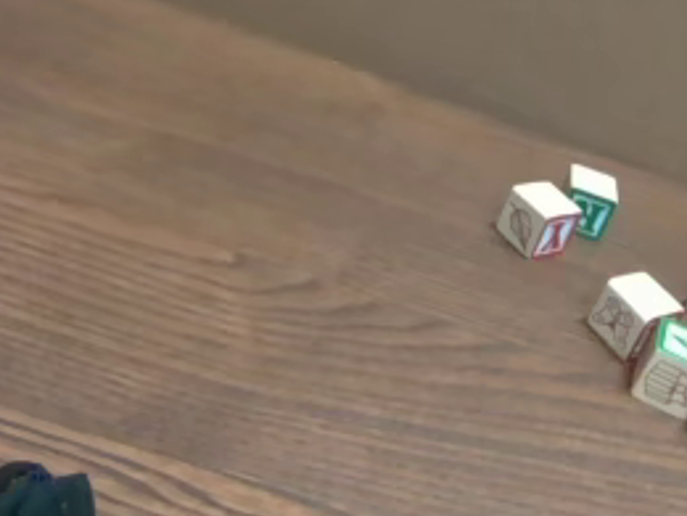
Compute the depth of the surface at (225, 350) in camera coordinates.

0.355 meters.

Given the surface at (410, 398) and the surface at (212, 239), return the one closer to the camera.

The surface at (410, 398).

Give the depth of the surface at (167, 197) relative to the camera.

0.430 meters.

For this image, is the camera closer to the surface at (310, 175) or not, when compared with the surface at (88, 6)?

Yes.

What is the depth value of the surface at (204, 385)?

0.338 meters.

